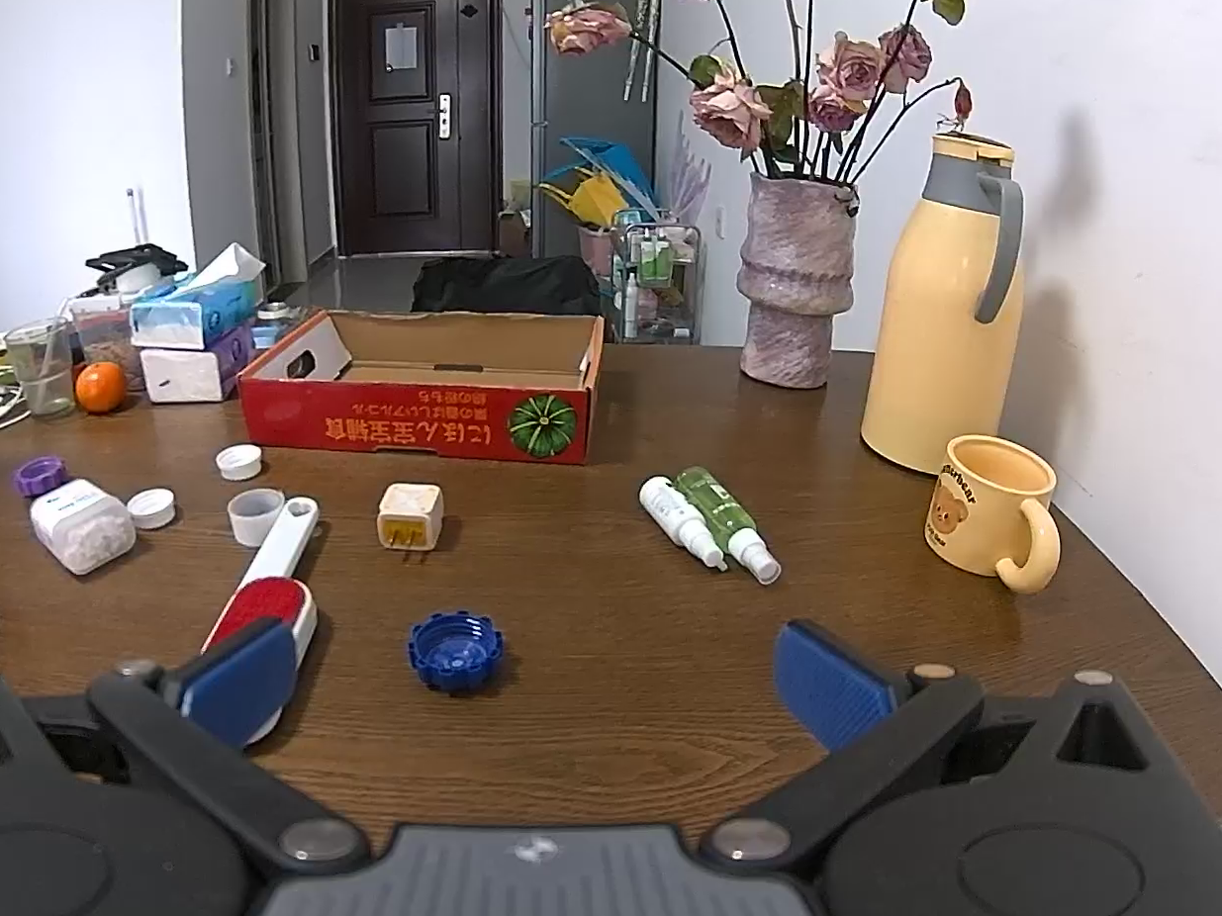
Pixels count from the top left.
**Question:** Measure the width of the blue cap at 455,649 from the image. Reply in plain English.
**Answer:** 5.5 centimetres

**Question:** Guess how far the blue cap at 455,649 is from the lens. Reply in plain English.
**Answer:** Roughly 43.2 centimetres from the viewpoint.

